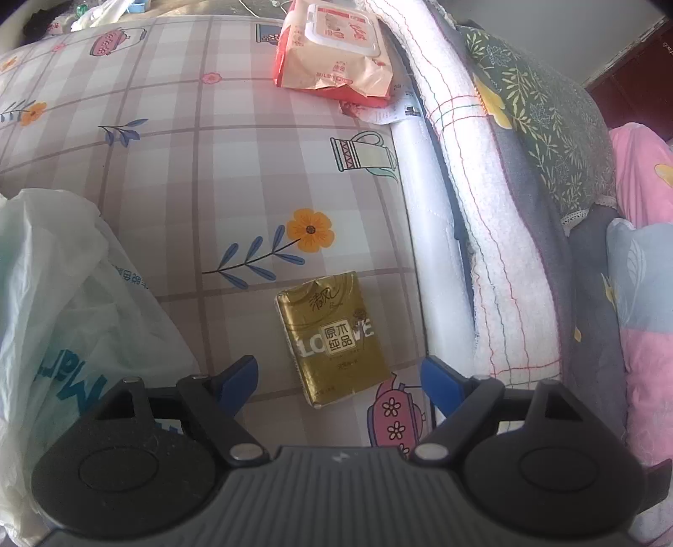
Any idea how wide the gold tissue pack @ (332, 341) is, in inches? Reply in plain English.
The gold tissue pack @ (332, 341) is roughly 2.1 in across.
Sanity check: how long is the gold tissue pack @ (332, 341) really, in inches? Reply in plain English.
The actual length of the gold tissue pack @ (332, 341) is close to 2.9 in.
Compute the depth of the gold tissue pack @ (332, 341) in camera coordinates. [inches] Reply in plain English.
The gold tissue pack @ (332, 341) appears at a camera distance of 7.5 in.
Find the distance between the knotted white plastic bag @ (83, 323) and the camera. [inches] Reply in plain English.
From where the picture was taken, the knotted white plastic bag @ (83, 323) is about 4.1 in away.
